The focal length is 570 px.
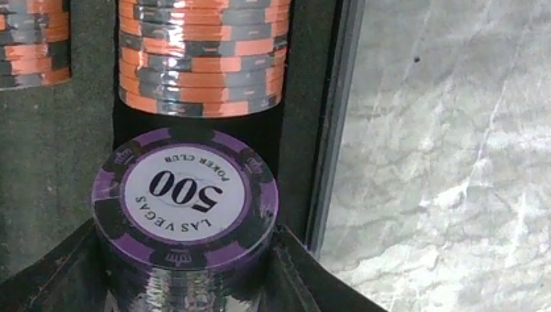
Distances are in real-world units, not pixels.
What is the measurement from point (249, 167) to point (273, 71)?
0.02m

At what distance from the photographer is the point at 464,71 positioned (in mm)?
193

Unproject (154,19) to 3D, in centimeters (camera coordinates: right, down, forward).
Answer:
(-2.5, -2.9, 11.7)

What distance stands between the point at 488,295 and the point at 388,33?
0.358ft

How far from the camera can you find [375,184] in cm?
20.6

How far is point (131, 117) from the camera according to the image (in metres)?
0.14

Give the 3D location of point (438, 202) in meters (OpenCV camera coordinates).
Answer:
(0.057, 0.016, 0.210)

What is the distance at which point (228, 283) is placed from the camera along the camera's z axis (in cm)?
12.1

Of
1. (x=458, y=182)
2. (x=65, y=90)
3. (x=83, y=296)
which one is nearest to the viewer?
(x=83, y=296)

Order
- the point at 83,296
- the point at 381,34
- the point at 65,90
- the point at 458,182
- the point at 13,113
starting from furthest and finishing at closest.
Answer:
the point at 458,182, the point at 381,34, the point at 13,113, the point at 65,90, the point at 83,296

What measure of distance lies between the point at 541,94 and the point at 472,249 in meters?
0.06

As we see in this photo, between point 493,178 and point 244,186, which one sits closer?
point 244,186

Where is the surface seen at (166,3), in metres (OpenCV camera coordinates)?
(-0.022, -0.031, 0.116)

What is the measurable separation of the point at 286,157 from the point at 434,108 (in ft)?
0.25

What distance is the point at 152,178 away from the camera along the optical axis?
0.12 metres

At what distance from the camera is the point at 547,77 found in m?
0.20

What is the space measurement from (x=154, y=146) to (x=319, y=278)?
0.161 feet

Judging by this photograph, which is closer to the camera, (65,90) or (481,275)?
(65,90)

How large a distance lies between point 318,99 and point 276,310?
5.1cm

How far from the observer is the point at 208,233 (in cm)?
11.8

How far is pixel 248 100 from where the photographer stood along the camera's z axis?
0.12 metres

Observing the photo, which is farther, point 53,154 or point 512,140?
point 512,140

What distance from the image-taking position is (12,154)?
16.2 cm
